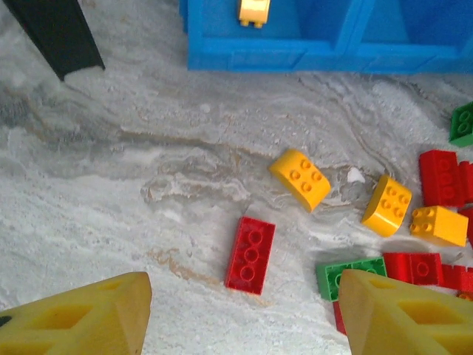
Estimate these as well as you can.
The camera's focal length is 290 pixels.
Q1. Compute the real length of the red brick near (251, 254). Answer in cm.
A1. It comes to about 6 cm.

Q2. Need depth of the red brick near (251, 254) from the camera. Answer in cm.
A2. About 26 cm from the camera.

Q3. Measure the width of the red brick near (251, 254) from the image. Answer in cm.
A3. About 3 cm across.

